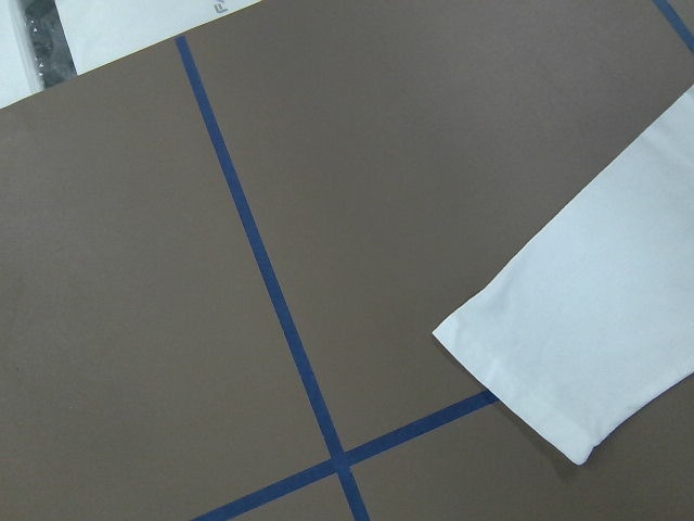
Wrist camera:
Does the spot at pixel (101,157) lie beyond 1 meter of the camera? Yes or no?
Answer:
no
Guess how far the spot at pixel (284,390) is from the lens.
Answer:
About 0.373 meters from the camera.
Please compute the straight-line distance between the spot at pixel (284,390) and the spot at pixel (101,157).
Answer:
It comes to 0.258 meters.
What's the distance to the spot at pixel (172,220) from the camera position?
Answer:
0.417 meters from the camera.
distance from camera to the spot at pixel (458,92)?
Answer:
It's 0.426 meters away.
